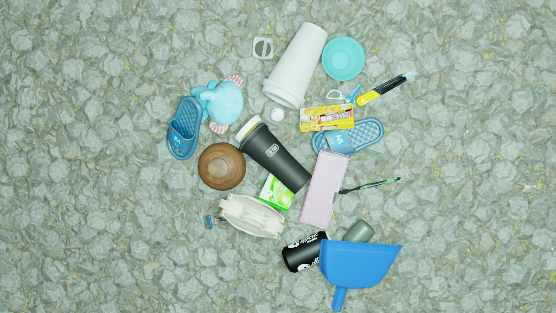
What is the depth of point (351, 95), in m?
1.160
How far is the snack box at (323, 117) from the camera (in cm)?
113.8
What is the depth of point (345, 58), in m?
1.116
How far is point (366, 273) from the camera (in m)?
1.124
